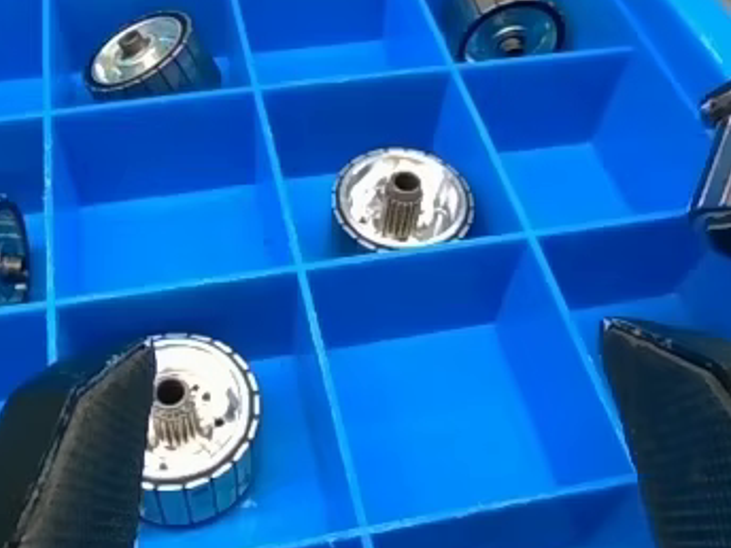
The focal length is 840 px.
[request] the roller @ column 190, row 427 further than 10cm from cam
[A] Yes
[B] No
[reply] A
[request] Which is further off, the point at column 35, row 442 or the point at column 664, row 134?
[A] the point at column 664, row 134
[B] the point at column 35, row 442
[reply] A
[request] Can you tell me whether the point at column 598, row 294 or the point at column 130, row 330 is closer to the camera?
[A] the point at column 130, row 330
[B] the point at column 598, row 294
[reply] A
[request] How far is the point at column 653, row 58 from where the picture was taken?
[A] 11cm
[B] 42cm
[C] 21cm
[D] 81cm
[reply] C
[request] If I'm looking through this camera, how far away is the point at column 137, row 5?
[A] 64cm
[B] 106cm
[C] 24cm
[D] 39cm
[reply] C
